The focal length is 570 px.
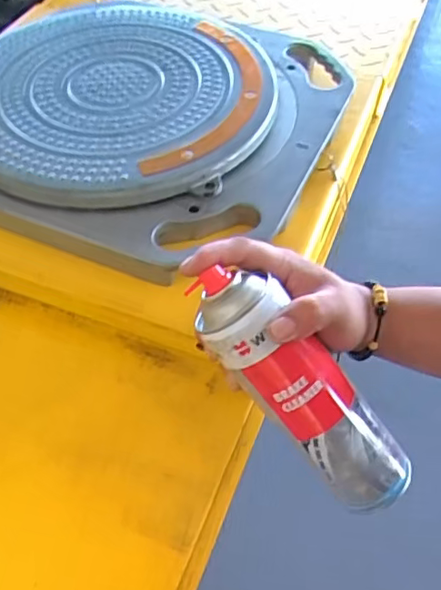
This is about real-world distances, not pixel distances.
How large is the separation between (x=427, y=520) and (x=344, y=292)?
51.54 inches

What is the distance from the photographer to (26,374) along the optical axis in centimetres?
49.3

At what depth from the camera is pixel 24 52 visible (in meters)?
0.625

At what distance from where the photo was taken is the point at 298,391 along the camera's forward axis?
1.260 ft

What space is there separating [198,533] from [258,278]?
196 millimetres

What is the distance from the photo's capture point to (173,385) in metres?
0.488

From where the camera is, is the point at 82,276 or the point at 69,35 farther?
the point at 69,35

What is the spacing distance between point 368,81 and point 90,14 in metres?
0.336

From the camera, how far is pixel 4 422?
0.468 metres

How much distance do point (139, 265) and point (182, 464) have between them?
171mm

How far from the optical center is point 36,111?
565mm

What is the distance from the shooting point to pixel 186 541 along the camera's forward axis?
1.347ft

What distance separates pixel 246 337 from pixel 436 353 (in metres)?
0.156

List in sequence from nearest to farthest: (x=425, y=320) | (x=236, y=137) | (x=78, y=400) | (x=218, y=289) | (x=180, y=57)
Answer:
(x=218, y=289)
(x=425, y=320)
(x=78, y=400)
(x=236, y=137)
(x=180, y=57)

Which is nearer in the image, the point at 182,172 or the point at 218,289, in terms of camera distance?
the point at 218,289

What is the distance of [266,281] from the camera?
0.387 meters

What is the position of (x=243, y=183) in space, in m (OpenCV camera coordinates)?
(0.021, -0.102, 0.531)

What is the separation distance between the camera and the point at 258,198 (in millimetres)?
527

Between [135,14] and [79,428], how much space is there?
19.32 inches

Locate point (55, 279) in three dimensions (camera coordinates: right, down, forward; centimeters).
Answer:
(-14.5, -1.3, 49.7)

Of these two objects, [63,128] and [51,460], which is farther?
[63,128]

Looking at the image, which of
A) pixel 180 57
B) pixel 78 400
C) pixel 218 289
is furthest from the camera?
pixel 180 57

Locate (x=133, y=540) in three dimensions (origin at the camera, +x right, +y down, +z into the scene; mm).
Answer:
(-64, 180, 408)
